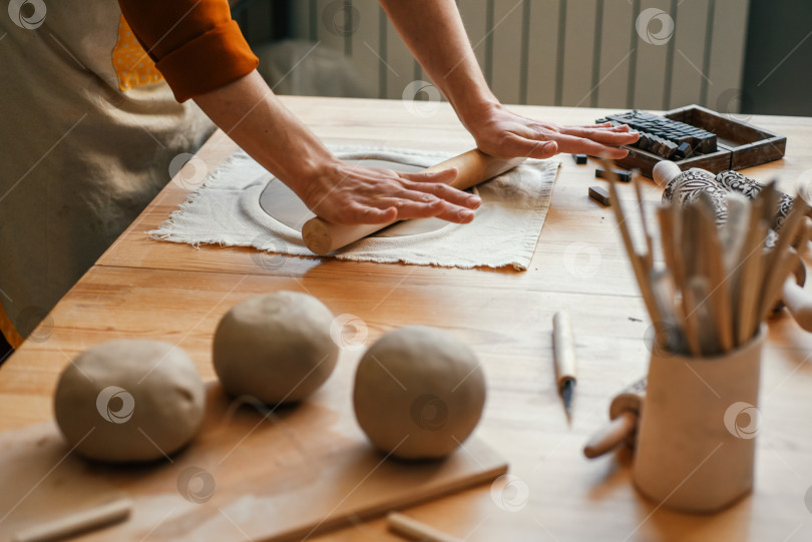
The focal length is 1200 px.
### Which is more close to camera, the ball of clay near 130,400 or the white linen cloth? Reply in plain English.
The nearer one is the ball of clay.

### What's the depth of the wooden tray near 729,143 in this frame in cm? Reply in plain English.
160.1 centimeters from the camera.

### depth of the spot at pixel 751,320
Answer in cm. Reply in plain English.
The depth is 93.5 centimeters.

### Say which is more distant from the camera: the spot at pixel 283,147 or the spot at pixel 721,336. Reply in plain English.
The spot at pixel 283,147 is deeper.

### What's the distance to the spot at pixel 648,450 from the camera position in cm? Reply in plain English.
Around 97.4 centimeters.

